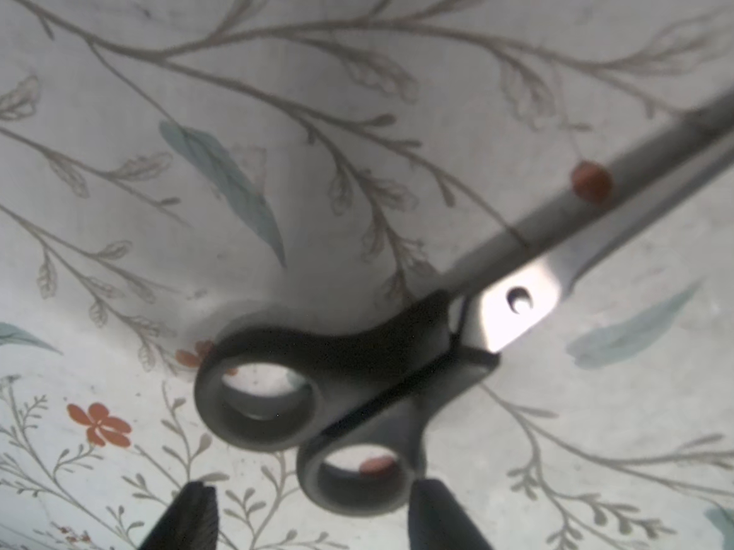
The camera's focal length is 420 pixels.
[INFO] the black-handled scissors at (377, 379) depth along approach from the gripper tips: 0.006 m.
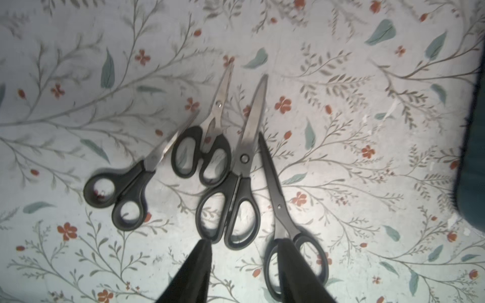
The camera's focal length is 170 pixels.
[INFO] the black-handled scissors at (300, 236) depth along approach from the gripper tips: 0.059 m.
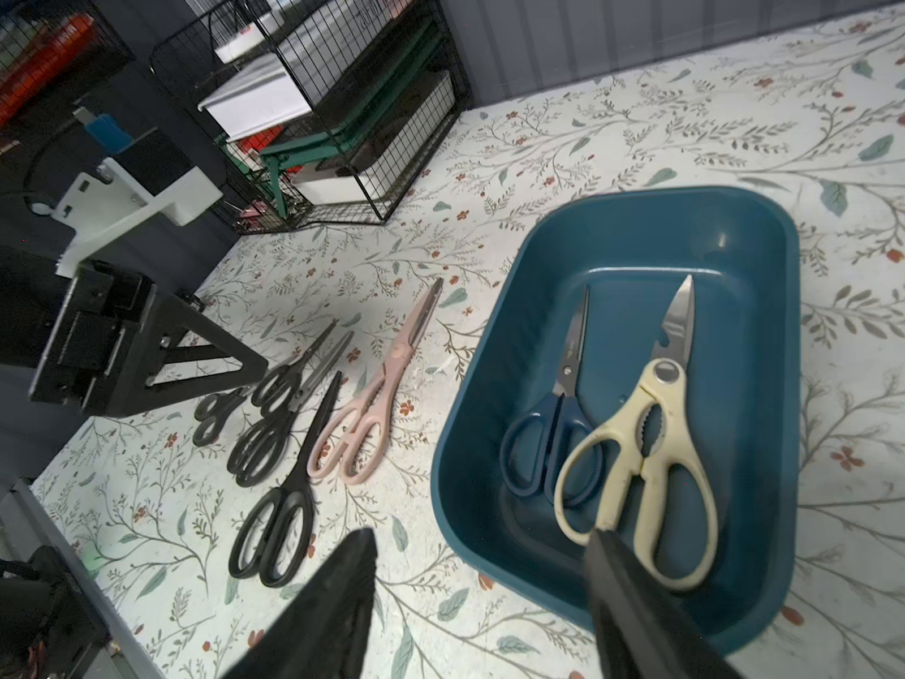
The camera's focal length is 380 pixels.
[INFO] the blue-handled scissors at (556, 413) depth along approach from the gripper tips: 0.153 m.
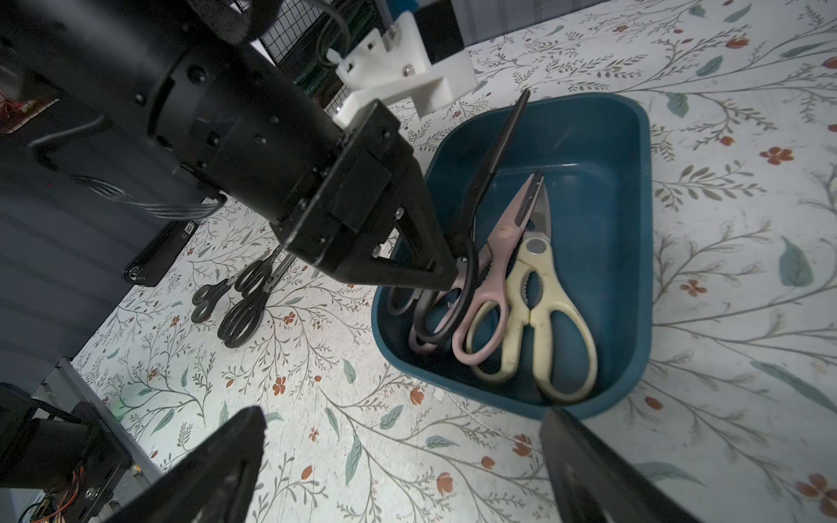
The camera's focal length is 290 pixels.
[INFO] the black-handled scissors at (239, 324) depth along approach from the gripper tips: 0.237 m.
